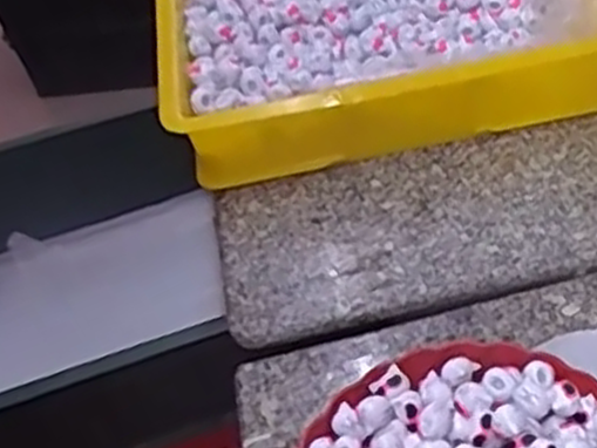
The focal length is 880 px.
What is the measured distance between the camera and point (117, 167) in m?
1.15

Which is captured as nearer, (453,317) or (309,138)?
(453,317)

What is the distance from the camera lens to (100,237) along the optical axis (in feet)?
3.91

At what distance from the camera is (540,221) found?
0.74 metres

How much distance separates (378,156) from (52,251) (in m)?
0.53

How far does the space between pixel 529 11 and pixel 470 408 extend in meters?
0.42

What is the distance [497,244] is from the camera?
732mm

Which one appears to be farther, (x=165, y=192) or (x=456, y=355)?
(x=165, y=192)

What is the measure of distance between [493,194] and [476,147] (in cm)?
6.1

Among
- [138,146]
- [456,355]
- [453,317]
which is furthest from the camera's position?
[138,146]

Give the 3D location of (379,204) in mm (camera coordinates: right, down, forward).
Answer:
(73, -17, 792)

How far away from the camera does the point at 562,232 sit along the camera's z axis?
73.1 cm

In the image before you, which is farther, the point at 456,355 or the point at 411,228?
the point at 411,228

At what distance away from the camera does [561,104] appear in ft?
2.65

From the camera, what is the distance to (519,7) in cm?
84.0

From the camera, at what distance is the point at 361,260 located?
2.475ft

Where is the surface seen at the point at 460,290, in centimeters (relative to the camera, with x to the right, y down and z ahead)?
(13.4, 5.5, 71.8)

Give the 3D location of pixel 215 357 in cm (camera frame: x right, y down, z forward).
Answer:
(-7.7, 12.9, 87.5)

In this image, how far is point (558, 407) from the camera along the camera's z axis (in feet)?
1.87

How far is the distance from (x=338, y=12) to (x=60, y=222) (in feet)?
1.60

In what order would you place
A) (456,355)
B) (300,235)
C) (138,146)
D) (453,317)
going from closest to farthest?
(456,355), (453,317), (300,235), (138,146)

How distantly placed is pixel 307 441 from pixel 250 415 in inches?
3.64

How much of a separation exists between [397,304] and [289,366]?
100mm
